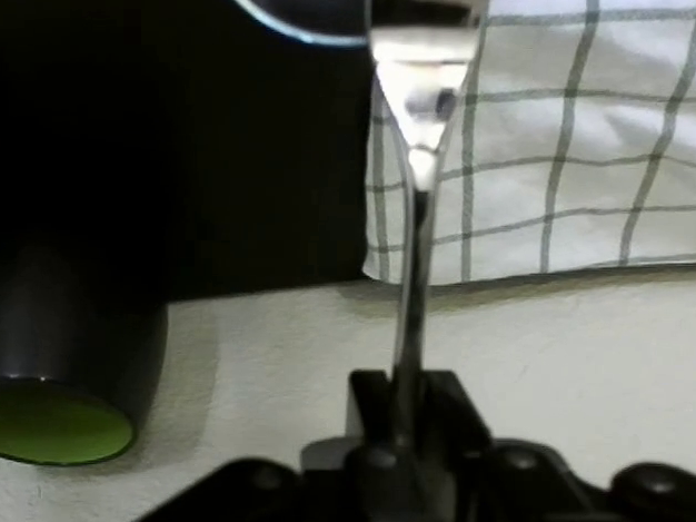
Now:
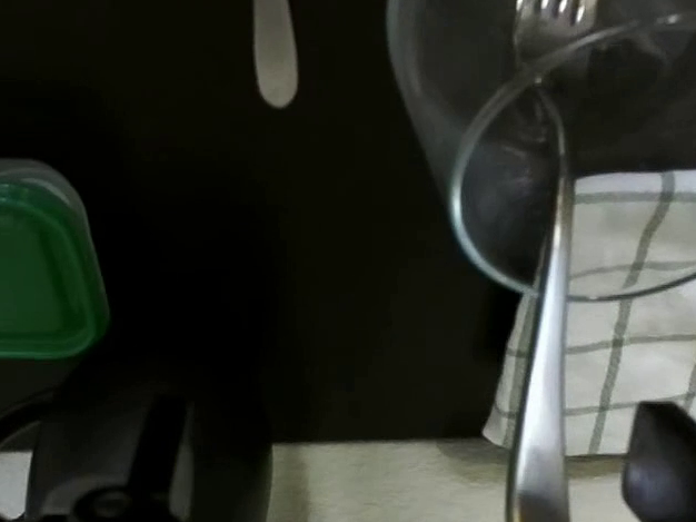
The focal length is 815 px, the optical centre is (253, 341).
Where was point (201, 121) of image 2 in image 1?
out of view
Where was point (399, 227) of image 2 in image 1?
[246, 75]
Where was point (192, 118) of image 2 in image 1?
out of view
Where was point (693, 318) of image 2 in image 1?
[532, 140]
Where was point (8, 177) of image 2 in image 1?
out of view
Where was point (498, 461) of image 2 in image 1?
[392, 298]
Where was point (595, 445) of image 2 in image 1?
[466, 273]
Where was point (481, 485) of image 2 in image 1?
[376, 321]
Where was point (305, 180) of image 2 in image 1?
[146, 35]
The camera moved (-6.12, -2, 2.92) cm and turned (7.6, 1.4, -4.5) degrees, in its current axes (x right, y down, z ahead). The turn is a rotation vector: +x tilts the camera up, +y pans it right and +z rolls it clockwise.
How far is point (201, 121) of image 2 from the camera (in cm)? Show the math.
Match in image 1: out of view, so can't triangulate
Depth by eye ≈ 28.5 cm
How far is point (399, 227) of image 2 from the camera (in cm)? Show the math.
Match in image 1: (246, 75)
Lens distortion: small
With the camera's turn undone = (246, 75) rotated by (-7.6, -1.4, 4.5) degrees = (243, 190)
Shift in x = 243 - 399 = -156 px
Pixels from centre = 243 - 253 = -10 px
Depth = (focal length * move right - pixels from centre * move ahead) / shift = (815 * (-6.12) - (-10) * 2.92) / (-156) = (-4987.8 - (-29.2)) / (-156) = -4958.6 / (-156) = 31.8 cm
